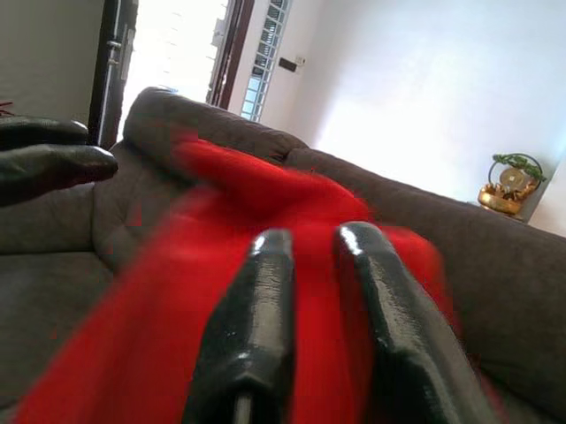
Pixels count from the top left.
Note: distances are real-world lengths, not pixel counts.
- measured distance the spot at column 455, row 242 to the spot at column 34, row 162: 51.0cm
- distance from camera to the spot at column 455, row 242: 51.2cm
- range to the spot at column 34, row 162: 17.4cm
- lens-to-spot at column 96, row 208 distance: 102.3cm
